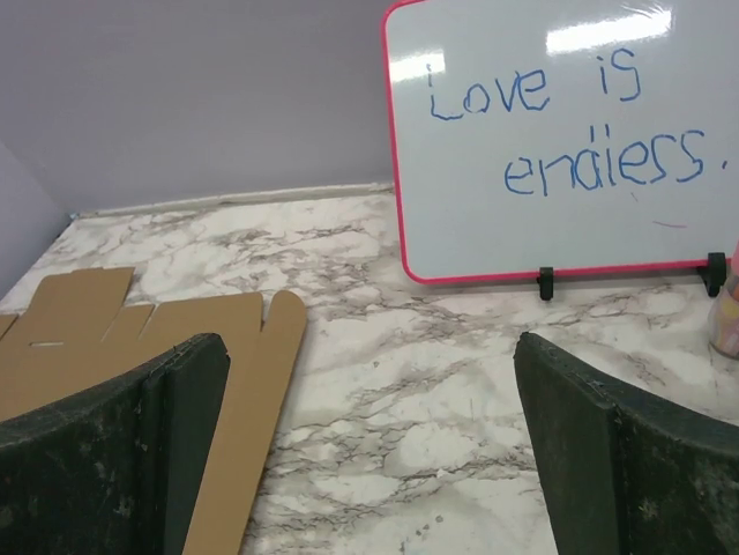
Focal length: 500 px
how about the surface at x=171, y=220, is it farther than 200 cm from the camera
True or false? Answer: false
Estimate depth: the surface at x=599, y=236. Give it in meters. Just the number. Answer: 0.48
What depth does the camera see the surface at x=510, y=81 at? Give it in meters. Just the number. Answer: 0.49
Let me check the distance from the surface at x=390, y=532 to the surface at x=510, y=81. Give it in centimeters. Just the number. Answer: 43
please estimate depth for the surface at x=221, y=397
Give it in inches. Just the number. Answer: 6
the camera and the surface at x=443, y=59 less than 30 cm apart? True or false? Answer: false
